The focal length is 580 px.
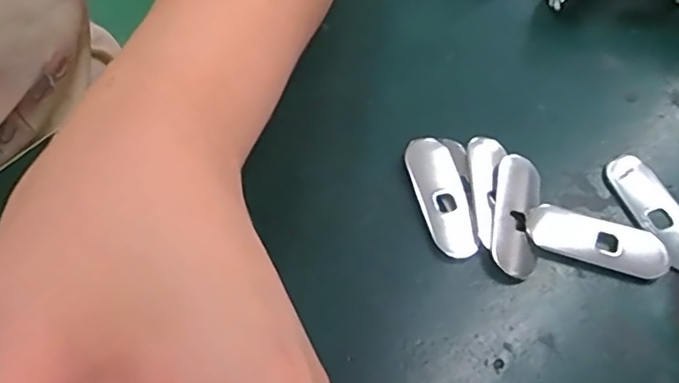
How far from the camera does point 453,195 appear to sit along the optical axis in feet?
0.75

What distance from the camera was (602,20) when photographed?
0.28 meters

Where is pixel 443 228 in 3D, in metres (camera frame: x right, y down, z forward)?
(0.039, 0.014, 0.221)

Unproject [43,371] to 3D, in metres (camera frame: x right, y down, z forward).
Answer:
(-0.049, 0.029, 0.094)

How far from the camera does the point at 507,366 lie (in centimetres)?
20.3

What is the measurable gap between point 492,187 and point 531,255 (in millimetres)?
29

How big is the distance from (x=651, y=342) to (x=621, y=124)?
9.2 cm

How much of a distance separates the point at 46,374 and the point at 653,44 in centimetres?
28.4

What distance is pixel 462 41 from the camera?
0.27 meters

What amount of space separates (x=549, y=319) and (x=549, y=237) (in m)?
0.03

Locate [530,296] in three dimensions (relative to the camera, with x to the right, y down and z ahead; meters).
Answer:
(0.069, 0.038, 0.214)

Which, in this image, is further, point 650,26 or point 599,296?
point 650,26

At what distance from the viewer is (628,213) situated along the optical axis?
0.755ft

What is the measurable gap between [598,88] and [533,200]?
2.72 inches

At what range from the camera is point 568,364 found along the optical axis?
8.03 inches

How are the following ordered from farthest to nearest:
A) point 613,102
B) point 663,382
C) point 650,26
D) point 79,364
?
point 650,26 > point 613,102 > point 663,382 > point 79,364

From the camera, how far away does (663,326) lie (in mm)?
209

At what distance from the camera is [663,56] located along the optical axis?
27.2 cm

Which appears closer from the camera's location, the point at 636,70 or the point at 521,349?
the point at 521,349

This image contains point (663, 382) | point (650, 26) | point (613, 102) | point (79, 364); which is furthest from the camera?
point (650, 26)

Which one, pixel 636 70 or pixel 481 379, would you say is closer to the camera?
pixel 481 379

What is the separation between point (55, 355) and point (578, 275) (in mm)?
183

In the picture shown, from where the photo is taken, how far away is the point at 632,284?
0.22 m
